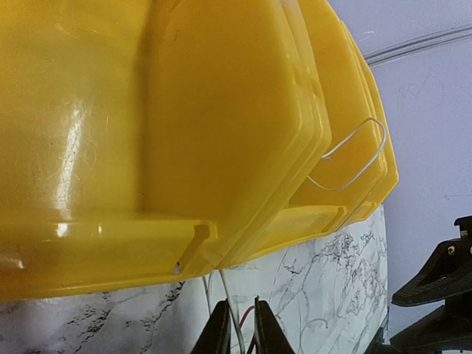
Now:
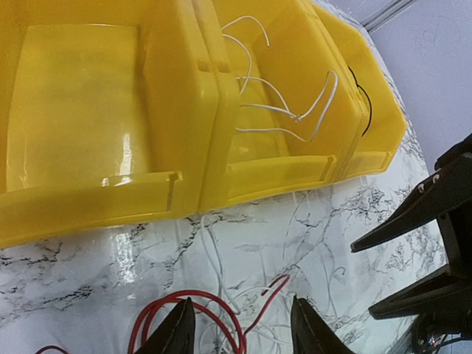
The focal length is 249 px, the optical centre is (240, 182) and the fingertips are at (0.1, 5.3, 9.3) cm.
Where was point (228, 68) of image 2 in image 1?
[318, 91]
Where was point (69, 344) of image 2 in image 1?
out of view
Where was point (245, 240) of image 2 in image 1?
[235, 289]
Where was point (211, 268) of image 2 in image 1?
[197, 325]
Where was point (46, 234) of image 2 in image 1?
out of view
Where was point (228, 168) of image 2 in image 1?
[272, 221]
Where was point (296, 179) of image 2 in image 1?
[308, 230]
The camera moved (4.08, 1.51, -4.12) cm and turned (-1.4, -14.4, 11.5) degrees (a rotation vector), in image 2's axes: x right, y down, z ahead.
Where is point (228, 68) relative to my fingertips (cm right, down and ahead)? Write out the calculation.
In image 1: (318, 91)
Lens distortion: large, but it has little effect on this depth
Without the rotation = (318, 91) rotated by (1.4, 14.4, -11.5) degrees = (371, 51)
Parallax in x = 371 - 228 = 143 px
Pixels from centre = 371 - 240 = 131 px
Depth = (focal length · move right - pixels from centre · move ahead) / parallax = (249 · 4.08 - 131 · (-4.12)) / 143 = (1015.92 - (-539.72)) / 143 = 1555.64 / 143 = 10.9 cm
Right of the camera ≈ -0.5 cm
Down from the camera ≈ -5.3 cm
From the fingertips = (right, down, depth) - fingertips = (-0.5, -5.3, 10.9) - (0.1, 5.3, 9.3) = (-0.6, -10.6, 1.6) cm
Would closing now pinch that exact spot? no
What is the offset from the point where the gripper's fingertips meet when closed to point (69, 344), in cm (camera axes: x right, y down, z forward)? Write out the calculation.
In image 1: out of view, so can't triangulate
Estimated depth ≈ 9.7 cm
Right of the camera ≈ -9.7 cm
Down from the camera ≈ 9.2 cm
From the fingertips = (right, down, depth) - fingertips = (-9.7, 9.2, 9.7) - (0.1, 5.3, 9.3) = (-9.8, 3.9, 0.4) cm
Would closing now pinch that exact spot? no
